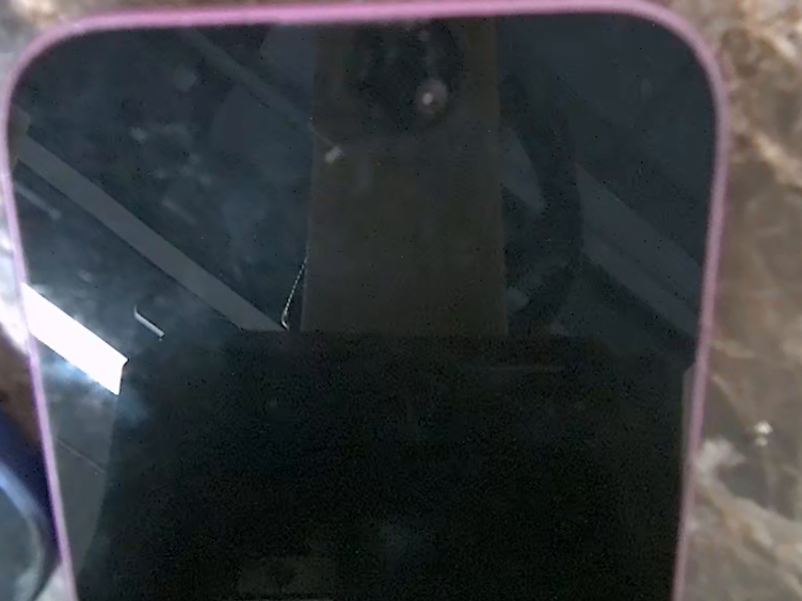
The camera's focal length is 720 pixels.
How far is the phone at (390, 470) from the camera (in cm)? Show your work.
Actual size: about 7.2 cm
Edge pixels: (56, 482), (686, 461)
Size in the image = sqrt((686 - 56)^2 + (482 - 461)^2) = 630 px
Distance = focal length * actual size / size in the image = 720 * 7.2 / 630 = 8.2 cm
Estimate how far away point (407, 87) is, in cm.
7.2
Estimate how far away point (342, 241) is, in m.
0.075
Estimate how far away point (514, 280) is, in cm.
7.7
